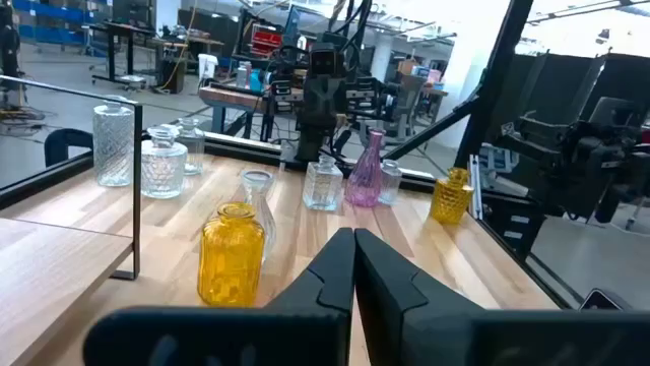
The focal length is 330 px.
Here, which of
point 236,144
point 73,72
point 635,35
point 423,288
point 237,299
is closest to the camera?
point 423,288

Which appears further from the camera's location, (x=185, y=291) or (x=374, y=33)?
(x=374, y=33)

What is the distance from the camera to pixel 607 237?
3421 millimetres

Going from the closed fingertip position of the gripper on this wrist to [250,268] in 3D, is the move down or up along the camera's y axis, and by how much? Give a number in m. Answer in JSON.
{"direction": "down", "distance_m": 0.061}

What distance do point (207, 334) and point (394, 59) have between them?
4.469 m

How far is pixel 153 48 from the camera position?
4.604 meters

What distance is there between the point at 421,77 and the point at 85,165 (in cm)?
405.4

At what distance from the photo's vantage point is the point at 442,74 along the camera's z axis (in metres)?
4.165

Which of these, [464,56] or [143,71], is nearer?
[464,56]

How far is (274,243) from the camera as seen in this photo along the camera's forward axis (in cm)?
44.8

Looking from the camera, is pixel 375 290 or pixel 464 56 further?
pixel 464 56

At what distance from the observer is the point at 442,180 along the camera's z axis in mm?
654

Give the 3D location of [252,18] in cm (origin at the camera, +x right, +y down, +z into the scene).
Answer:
(-58.2, -130.3, 255.4)

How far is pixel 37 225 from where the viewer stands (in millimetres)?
313

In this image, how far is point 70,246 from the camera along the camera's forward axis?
0.970 feet

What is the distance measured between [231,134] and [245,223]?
196.7 centimetres

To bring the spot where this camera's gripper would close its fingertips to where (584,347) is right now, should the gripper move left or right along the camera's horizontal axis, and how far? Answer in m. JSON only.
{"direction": "right", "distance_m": 0.019}

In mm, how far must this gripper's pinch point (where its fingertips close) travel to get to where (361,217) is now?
479

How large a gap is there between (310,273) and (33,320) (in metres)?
0.253

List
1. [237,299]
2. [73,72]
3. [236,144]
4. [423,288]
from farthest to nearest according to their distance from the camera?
[73,72] → [236,144] → [237,299] → [423,288]

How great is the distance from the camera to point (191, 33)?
4.205 m

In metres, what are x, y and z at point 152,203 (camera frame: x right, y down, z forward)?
(-0.258, 0.027, 0.485)

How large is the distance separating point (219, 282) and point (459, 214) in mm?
490

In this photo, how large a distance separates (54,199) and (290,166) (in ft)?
1.374

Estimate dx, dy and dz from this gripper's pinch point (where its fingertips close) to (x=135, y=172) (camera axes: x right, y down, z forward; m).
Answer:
(-0.188, -0.032, 0.194)

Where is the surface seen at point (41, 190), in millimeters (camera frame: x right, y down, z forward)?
(-399, 7, 454)

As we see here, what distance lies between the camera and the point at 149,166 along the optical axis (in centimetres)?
48.2
